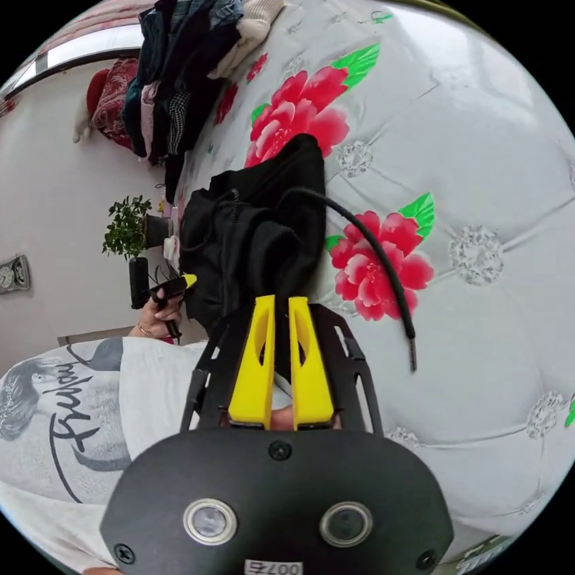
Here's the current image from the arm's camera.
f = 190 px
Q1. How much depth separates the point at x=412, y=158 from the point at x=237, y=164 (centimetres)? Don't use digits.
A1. twenty centimetres

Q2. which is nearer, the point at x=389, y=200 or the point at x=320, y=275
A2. the point at x=389, y=200

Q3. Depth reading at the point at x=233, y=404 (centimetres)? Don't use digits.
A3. six centimetres

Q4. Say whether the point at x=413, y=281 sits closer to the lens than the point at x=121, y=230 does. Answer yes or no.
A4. yes

